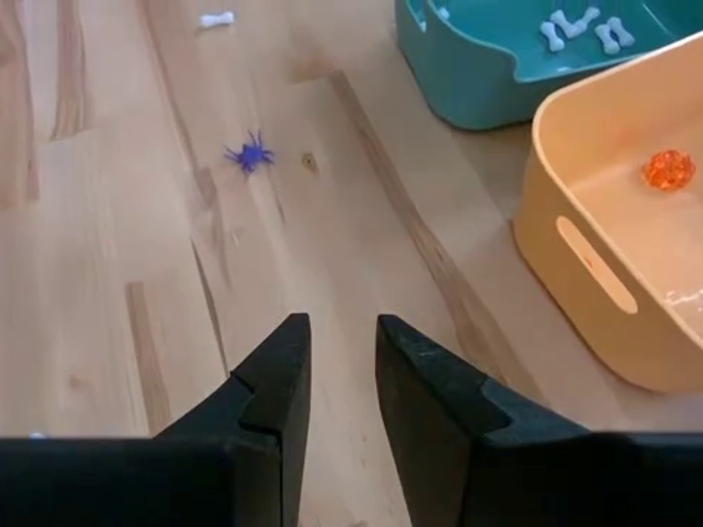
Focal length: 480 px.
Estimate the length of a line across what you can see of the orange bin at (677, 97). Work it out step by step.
Actual span ≈ 15.0 cm
Edge pixels: (646, 56), (646, 387)
Span in pixels = 387 - 56 = 331 px
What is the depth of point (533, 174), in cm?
20.8
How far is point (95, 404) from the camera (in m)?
0.243
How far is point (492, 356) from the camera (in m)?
0.239
